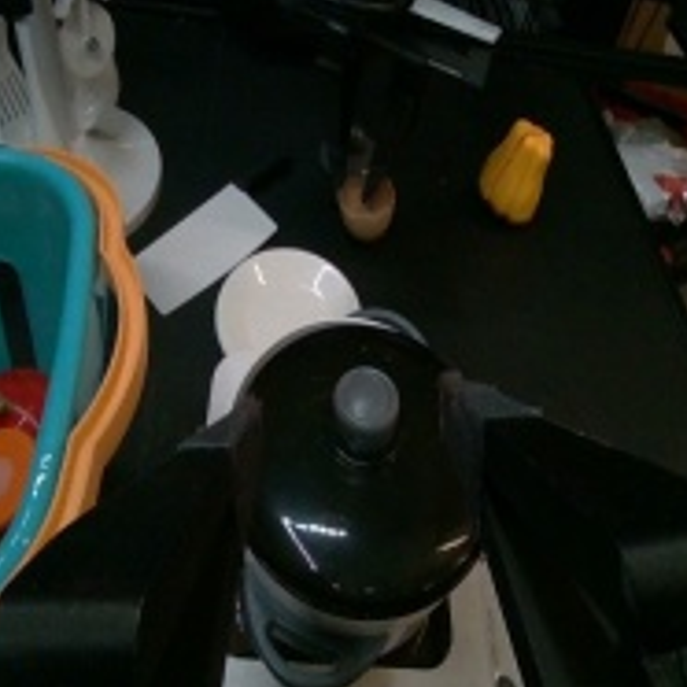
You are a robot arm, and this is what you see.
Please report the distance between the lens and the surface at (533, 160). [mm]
521
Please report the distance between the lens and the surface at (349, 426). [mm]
226
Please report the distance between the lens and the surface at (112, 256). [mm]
246
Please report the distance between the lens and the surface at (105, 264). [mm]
246
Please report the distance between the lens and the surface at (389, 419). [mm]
227
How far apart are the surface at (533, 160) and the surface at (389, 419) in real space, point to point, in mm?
363
